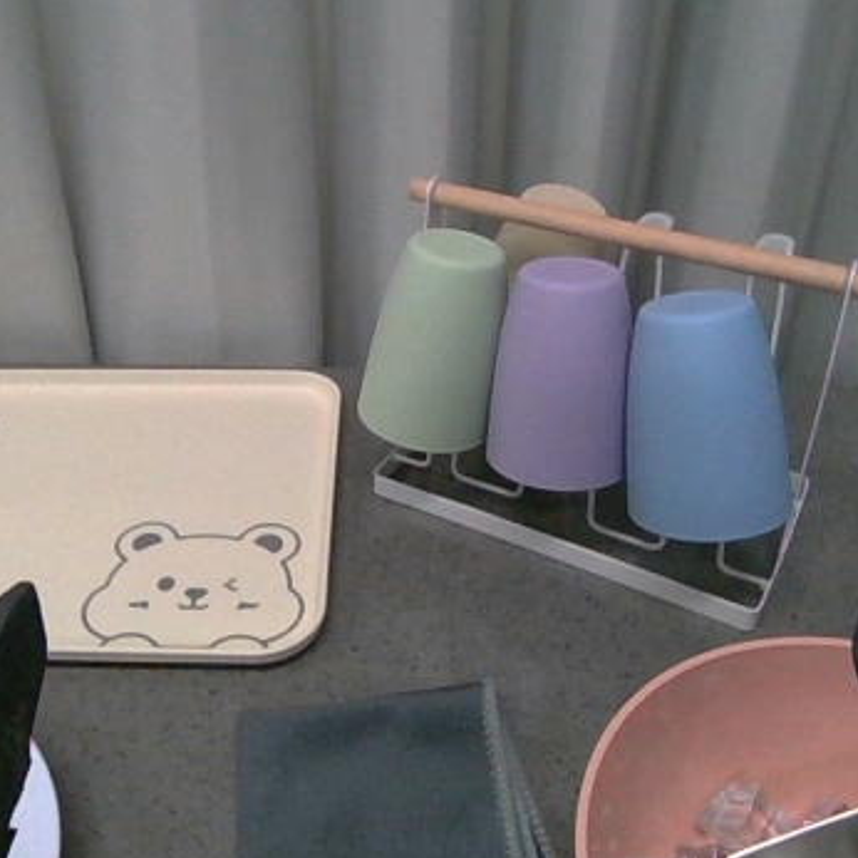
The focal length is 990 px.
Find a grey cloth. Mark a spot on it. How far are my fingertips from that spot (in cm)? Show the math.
Where the fingertips would meet: pixel (426, 608), depth ≈ 10.0 cm
Grey cloth: pixel (393, 851), depth ≈ 39.3 cm
Forward = object depth − fingertip depth = 39.3 − 10.0 = 29.3 cm
Right of the fingertips ≈ 1.0 cm
Down from the fingertips ≈ 16.3 cm
Straight-line distance = √(forward² + right² + down²) = √(29.3² + 1.0² + 16.3²) = 33.5 cm
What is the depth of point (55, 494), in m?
0.615
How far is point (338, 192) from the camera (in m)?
0.706
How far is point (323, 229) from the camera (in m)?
0.720
